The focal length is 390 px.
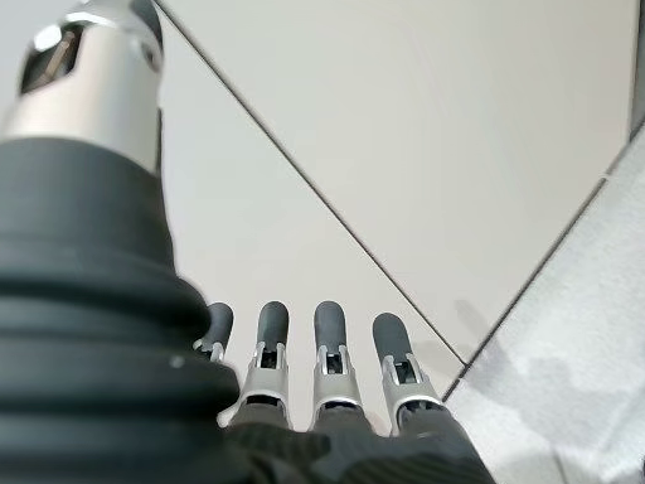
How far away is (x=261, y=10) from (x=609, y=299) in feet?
1.902

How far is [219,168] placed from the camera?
0.212m

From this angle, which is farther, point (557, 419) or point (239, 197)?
point (557, 419)

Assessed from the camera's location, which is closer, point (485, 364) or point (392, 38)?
point (392, 38)

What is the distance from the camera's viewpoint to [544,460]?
1.682 feet

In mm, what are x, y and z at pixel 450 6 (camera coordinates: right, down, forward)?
(83, -155, 273)

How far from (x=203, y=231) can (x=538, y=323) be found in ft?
1.723

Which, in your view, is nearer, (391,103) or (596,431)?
(391,103)

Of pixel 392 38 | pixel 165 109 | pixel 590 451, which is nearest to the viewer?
pixel 165 109

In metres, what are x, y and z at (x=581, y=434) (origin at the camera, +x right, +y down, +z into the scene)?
(0.302, 0.226, 0.514)

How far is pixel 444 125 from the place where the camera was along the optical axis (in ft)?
1.046

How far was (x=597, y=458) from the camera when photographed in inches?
19.61

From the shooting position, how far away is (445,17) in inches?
10.81

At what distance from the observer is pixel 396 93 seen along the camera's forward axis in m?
0.274

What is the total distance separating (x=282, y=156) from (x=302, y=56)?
0.055 metres

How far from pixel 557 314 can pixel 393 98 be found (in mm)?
451

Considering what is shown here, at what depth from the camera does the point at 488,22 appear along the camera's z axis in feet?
0.992

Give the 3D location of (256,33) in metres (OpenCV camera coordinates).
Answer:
(-0.033, -0.105, 0.197)

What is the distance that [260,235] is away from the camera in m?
0.247

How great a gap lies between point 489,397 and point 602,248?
260 millimetres

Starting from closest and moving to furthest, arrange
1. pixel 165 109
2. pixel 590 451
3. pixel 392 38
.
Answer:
pixel 165 109, pixel 392 38, pixel 590 451

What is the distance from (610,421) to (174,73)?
1.943ft

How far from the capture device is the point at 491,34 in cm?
31.2
